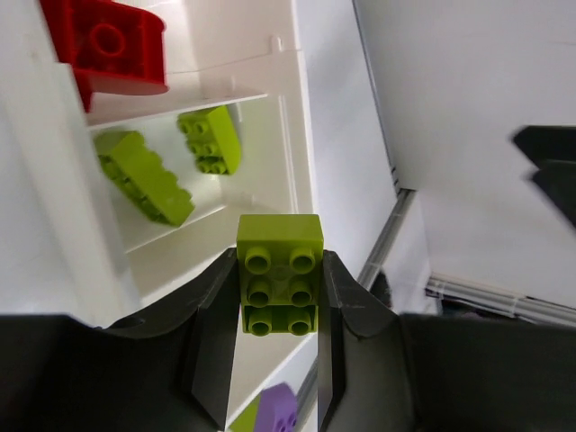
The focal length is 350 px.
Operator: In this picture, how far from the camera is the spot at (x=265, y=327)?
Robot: 5.7 inches
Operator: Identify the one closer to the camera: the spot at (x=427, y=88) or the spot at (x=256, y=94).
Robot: the spot at (x=256, y=94)
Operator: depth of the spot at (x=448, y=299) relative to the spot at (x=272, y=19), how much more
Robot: 24.7 inches
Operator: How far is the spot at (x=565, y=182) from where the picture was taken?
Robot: 6.6 inches
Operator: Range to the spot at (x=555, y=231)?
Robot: 23.4 inches
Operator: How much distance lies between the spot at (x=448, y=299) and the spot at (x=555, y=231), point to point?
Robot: 12.2 inches
